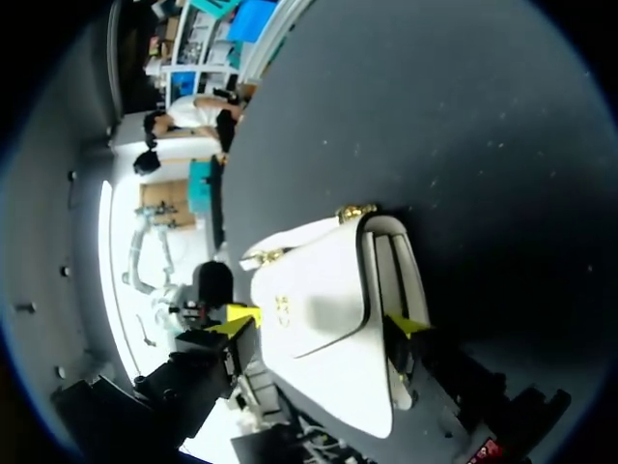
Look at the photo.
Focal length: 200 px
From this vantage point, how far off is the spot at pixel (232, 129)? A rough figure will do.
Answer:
about 1.6 m
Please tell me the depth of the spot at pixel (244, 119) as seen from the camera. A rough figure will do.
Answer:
about 0.4 m
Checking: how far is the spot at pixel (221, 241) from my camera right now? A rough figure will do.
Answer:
about 1.3 m
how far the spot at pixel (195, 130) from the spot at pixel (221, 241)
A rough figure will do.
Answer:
about 2.5 m
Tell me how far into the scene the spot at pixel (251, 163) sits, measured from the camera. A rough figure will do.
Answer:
about 0.4 m
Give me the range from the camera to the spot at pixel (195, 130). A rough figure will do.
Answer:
about 2.5 m
